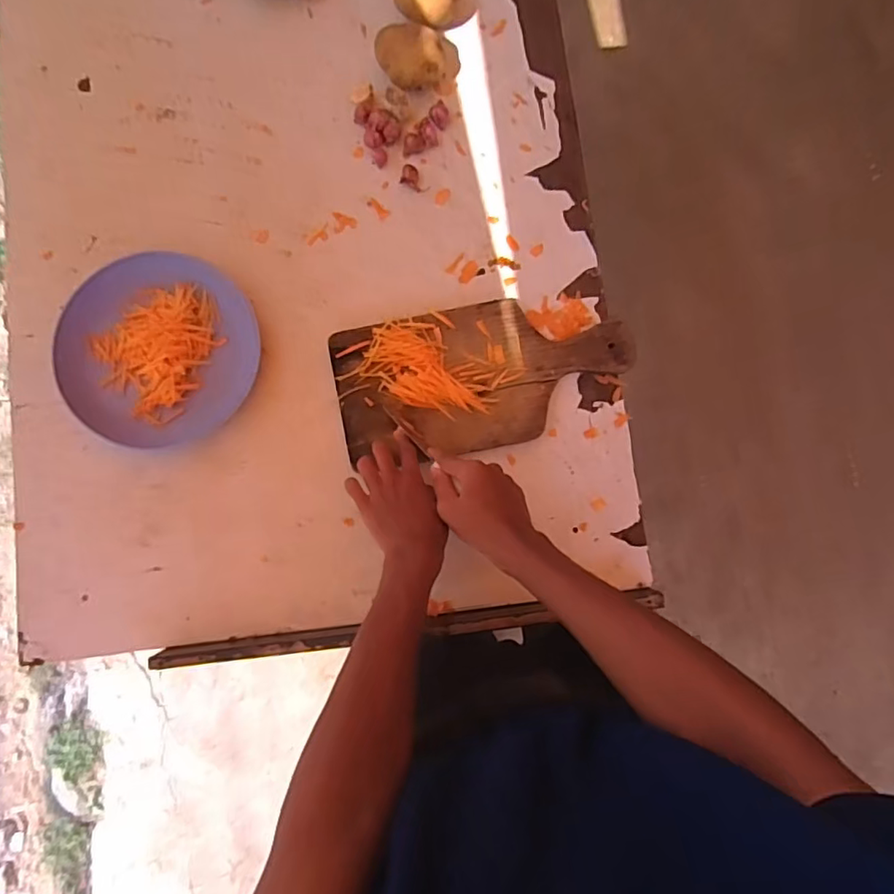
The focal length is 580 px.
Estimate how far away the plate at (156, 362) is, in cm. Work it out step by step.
Endpoints: (52, 349), (261, 349)
Real size ~ 23.8 cm
Size in the image = 261 - 52 = 209 px
Depth = focal length * real size / size in the image = 580 * 23.8 / 209 = 66.0 cm
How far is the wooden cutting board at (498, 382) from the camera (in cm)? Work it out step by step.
Endpoints: (339, 405), (630, 347)
Real size ~ 34.3 cm
Size in the image = sqrt((630 - 339)**2 + (405 - 347)**2) = 297 px
Depth = focal length * real size / size in the image = 580 * 34.3 / 297 = 67.0 cm
